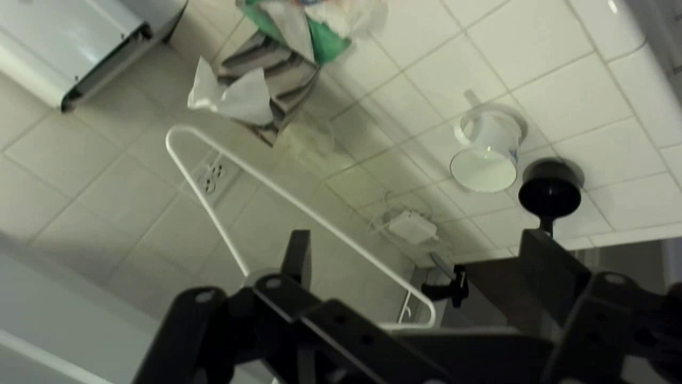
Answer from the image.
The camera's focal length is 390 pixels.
Distance of point (544, 56) from the lens? Round it. Point (544, 56) is at a depth of 50 cm.
Next: point (555, 57) or point (343, 22), which is closer to the camera? Of point (555, 57) and point (343, 22), nearest the camera position is point (555, 57).
What depth does the camera see point (343, 85) at? Round it. The camera is separated from point (343, 85) by 67 cm.
